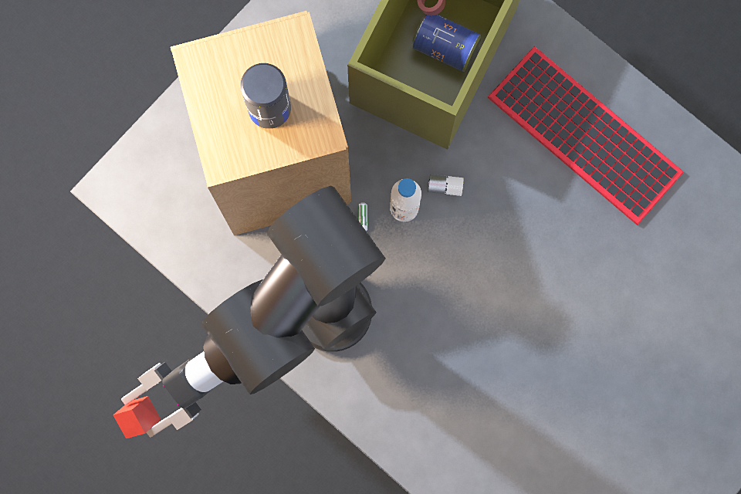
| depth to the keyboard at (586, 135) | 232 centimeters |
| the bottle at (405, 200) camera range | 217 centimeters |
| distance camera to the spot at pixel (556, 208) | 231 centimeters |
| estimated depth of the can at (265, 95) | 182 centimeters |
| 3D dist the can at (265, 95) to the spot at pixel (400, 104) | 43 centimeters |
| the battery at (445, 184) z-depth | 229 centimeters |
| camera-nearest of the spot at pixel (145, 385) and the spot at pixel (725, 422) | the spot at pixel (145, 385) |
